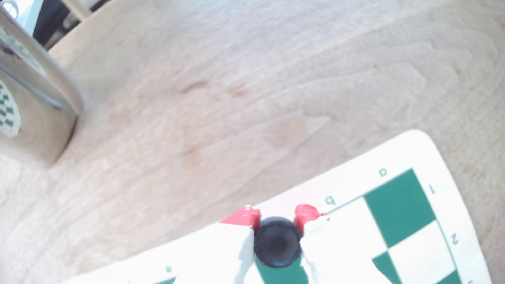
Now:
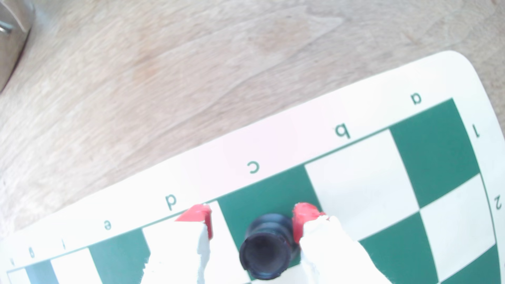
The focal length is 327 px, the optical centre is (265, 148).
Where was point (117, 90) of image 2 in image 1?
[171, 174]
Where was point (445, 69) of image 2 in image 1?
[407, 146]
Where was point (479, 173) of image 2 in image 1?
[435, 219]
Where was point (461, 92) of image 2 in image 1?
[420, 161]
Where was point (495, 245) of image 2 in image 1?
[455, 271]
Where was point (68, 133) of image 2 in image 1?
[132, 203]
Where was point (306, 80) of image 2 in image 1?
[304, 167]
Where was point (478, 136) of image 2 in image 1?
[434, 192]
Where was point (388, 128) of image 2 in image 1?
[362, 196]
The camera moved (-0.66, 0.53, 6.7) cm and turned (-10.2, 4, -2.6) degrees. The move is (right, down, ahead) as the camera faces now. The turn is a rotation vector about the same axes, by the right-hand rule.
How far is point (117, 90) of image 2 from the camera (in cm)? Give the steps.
Match in image 1: (171, 174)
Lens distortion: too large to triangulate
Depth by eye ≈ 14.4 cm
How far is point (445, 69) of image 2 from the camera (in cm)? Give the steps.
Match in image 1: (407, 146)
Lens distortion: too large to triangulate
Depth by eye ≈ 12.6 cm
